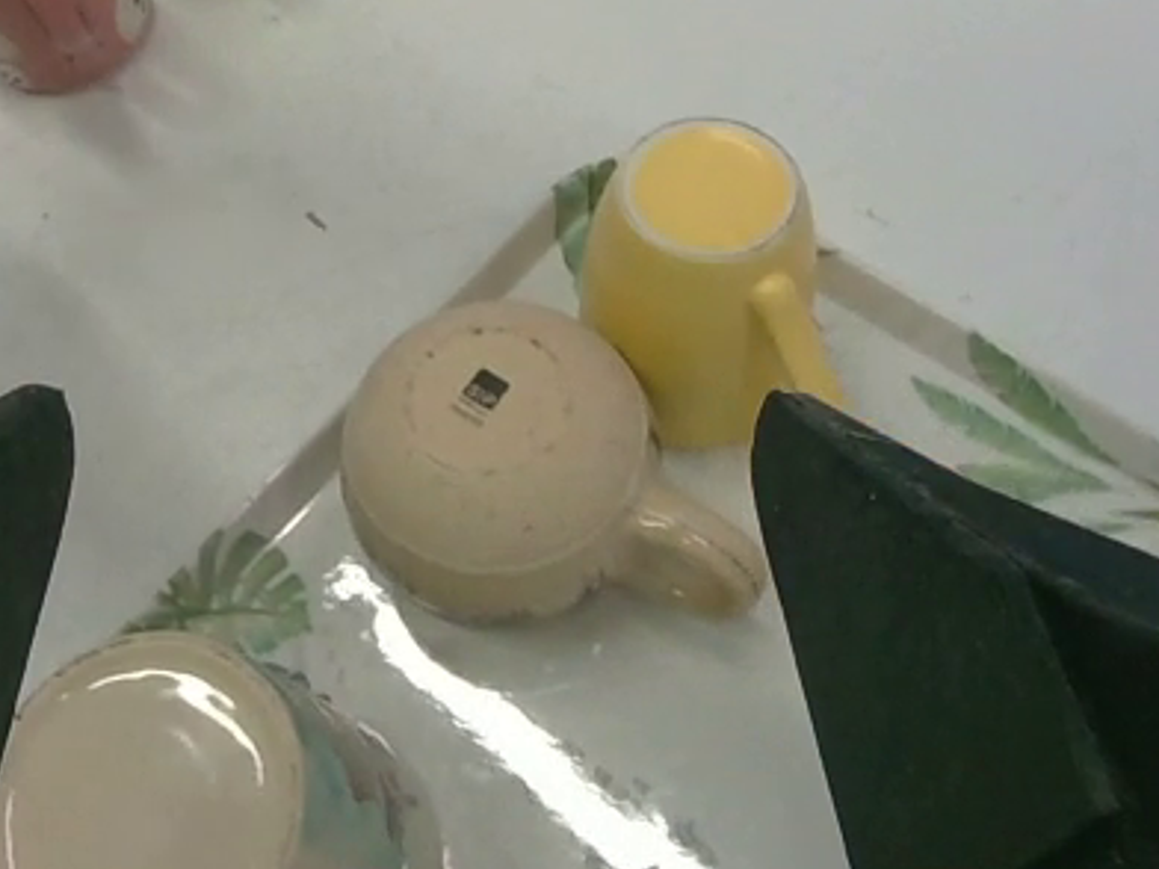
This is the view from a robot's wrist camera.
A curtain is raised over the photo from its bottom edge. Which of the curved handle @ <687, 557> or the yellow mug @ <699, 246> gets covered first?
The curved handle.
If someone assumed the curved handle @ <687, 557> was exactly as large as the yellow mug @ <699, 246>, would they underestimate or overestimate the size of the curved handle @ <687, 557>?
Overestimate.
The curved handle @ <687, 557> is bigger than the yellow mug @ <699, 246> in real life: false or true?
False.
